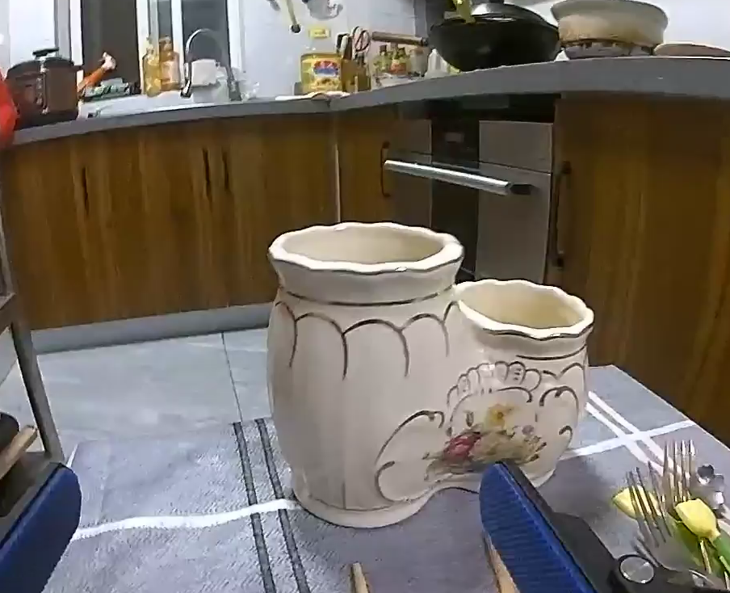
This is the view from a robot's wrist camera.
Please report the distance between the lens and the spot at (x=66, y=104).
Approximately 1.42m.
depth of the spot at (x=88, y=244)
Approximately 1.44m.
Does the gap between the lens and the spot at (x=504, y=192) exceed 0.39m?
Yep.
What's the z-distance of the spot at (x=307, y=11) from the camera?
Approximately 1.94m.
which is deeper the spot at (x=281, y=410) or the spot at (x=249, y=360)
The spot at (x=249, y=360).
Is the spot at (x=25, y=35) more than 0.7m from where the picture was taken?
Yep.
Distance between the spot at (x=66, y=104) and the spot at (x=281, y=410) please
Approximately 1.71m.
